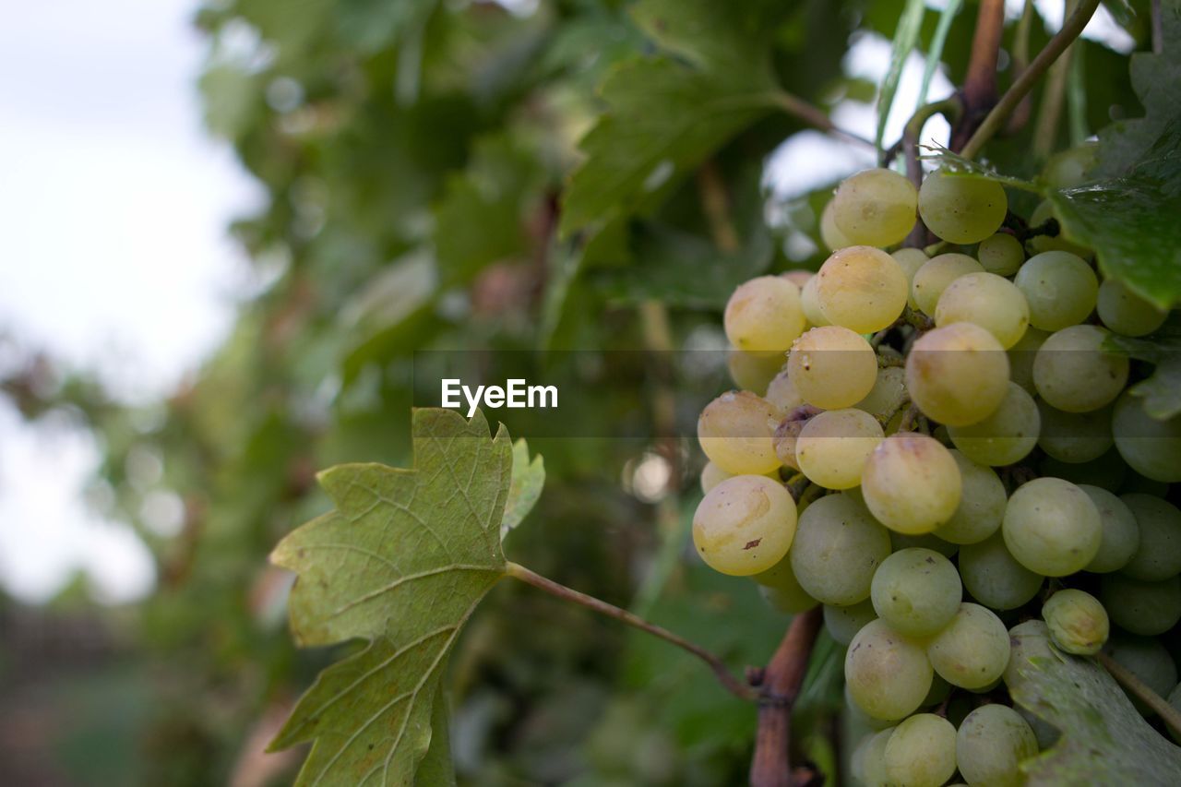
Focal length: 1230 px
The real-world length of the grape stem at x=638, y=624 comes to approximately 4.8 cm.
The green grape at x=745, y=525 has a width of 1.7 cm.
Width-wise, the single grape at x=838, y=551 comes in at 1.6 cm.
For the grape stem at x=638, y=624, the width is 0.2 cm.
